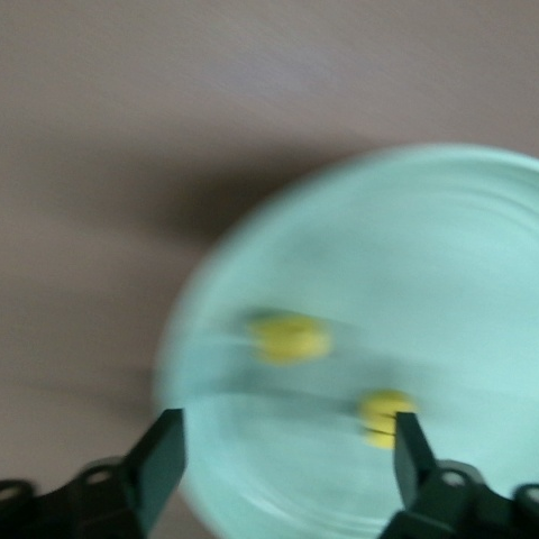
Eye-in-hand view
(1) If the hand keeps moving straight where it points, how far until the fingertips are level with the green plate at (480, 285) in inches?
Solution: Roughly 0.7 in.
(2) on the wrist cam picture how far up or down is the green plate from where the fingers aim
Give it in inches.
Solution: Up 2.0 in.
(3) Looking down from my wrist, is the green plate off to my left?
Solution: No.
